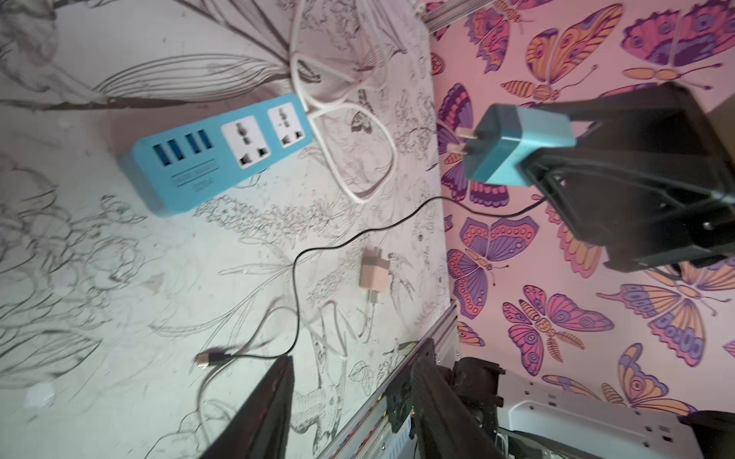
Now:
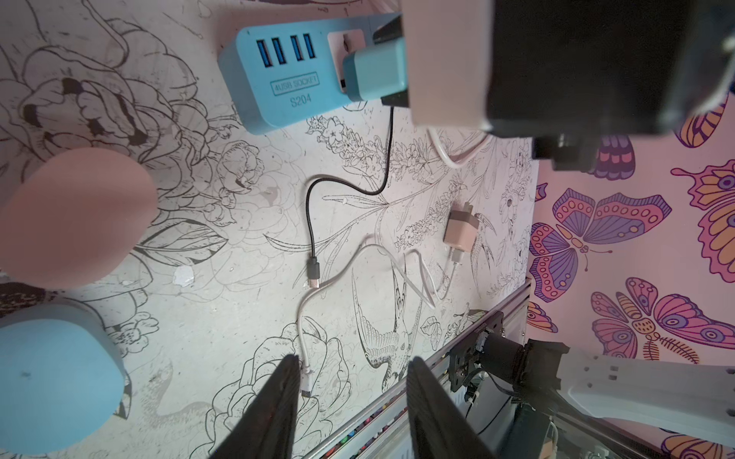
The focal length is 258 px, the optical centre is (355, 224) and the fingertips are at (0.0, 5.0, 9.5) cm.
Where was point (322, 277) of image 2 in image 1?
[226, 353]
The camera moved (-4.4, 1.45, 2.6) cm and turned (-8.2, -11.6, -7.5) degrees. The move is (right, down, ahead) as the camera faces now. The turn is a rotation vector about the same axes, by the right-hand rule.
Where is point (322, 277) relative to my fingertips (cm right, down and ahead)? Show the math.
Match in image 1: (226, 353)
Lens distortion: small
Corrected for the turn = (226, 353) rotated by (8.2, 11.6, 7.5) degrees = (280, 290)
Parallax in x = 280 - 322 = -42 px
Pixels from centre = 280 - 355 = -75 px
Depth = (focal length * move right - pixels from centre * move ahead) / parallax = (258 * (-4.4) - (-75) * 2.6) / (-42) = (-1135.2 - (-195)) / (-42) = -940.2 / (-42) = 22.4 cm
Right of the camera: about -2.9 cm
Down from the camera: about 4.3 cm
From the fingertips = (right, down, depth) - fingertips = (-2.9, 4.3, 22.4) - (0.0, 5.0, 9.5) = (-2.9, -0.7, 12.9) cm
Would closing now pinch that exact spot? no
